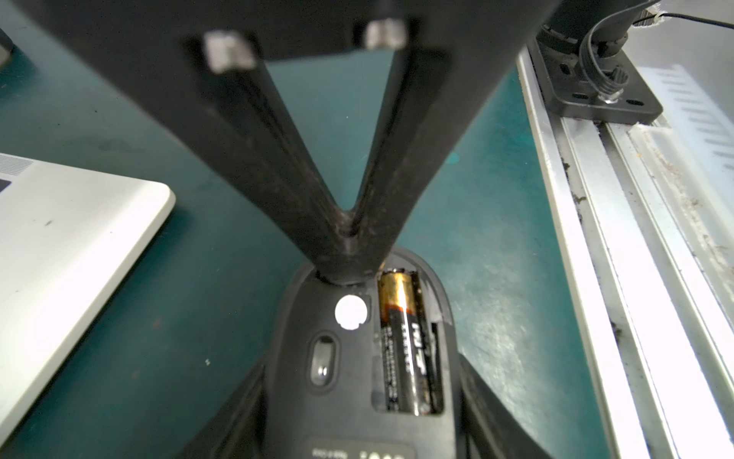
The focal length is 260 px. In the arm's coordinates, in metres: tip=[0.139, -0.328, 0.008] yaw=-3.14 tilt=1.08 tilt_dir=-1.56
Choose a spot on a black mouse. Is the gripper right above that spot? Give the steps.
Black mouse: at (341, 357)
Where the gripper would land: (363, 368)
Error right in the image ≈ -0.006 m
Error up in the image ≈ -0.001 m
Image right, in the arm's axes = (cos(yaw), sin(yaw)) = (cos(-3.14), sin(-3.14)) = (-1.000, -0.002)
Image up, in the arm's axes = (-sin(yaw), cos(yaw)) = (0.002, -1.000)
Move = error right · image right + error up · image up = -0.006 · (-1.000, -0.002) + (-0.001) · (0.002, -1.000) = (0.006, 0.001) m
New position = tip + move = (0.139, -0.328) + (0.006, 0.001) = (0.145, -0.327) m
Length of the move = √(0.006² + 0.001²) = 0.006 m
Lined up (within 0.02 m)? 0.006 < 0.02, so yes
